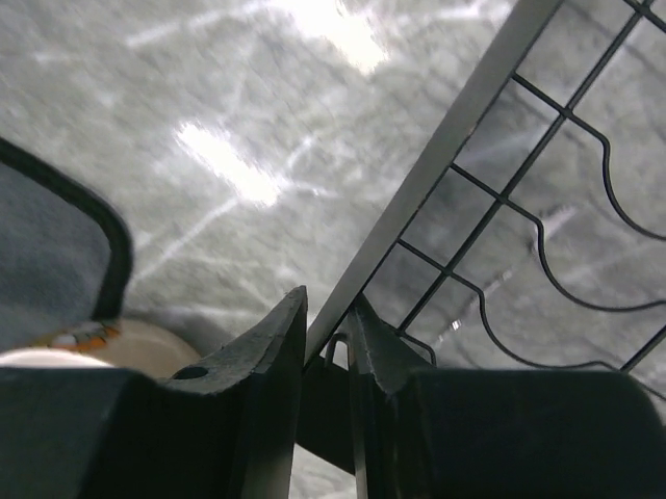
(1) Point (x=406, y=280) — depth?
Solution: Approximately 0.20 metres.
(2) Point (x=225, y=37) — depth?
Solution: Approximately 0.17 metres.
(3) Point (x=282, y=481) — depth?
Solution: Approximately 0.09 metres.
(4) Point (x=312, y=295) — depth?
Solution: Approximately 0.20 metres.
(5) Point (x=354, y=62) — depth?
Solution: Approximately 0.16 metres.
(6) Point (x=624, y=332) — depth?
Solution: Approximately 0.19 metres.
